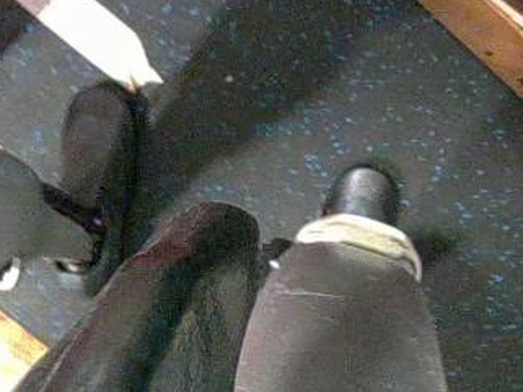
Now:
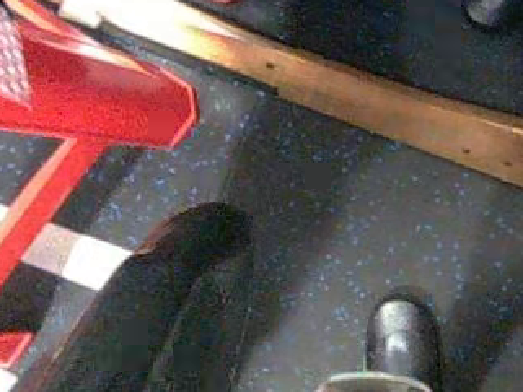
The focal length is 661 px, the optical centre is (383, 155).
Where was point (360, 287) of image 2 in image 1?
[341, 143]
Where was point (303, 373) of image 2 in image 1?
[254, 204]
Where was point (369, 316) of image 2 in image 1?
[338, 174]
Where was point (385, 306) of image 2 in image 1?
[358, 170]
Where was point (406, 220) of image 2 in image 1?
[410, 97]
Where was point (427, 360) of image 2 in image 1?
hidden
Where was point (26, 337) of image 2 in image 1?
out of view
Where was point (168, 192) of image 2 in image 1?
out of view
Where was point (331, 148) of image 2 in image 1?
out of view
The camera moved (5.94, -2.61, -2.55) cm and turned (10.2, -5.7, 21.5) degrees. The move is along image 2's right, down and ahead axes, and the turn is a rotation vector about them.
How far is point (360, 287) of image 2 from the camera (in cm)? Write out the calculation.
Match in image 1: (341, 143)
Lens distortion: small
With the camera's turn undone = (341, 143) rotated by (-10.2, 5.7, -21.5) degrees = (426, 263)
Parallax in x = 426 - 360 = 66 px
Pixels from centre = 426 - 383 = 43 px
Depth = (focal length * move right - pixels from centre * move ahead) / parallax = (661 * 5.94 - 43 * (-2.55)) / 66 = (3926.34 - (-109.65)) / 66 = 4035.99 / 66 = 61.2 cm
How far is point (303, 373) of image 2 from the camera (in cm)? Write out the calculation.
Match in image 1: (254, 204)
Lens distortion: small
With the camera's turn undone = (254, 204) rotated by (-10.2, 5.7, -21.5) degrees = (366, 354)
Parallax in x = 366 - 303 = 63 px
Pixels from centre = 366 - 383 = -17 px
Depth = (focal length * move right - pixels from centre * move ahead) / parallax = (661 * 5.94 - (-17) * (-2.55)) / 63 = (3926.34 - 43.35) / 63 = 3882.99 / 63 = 61.6 cm
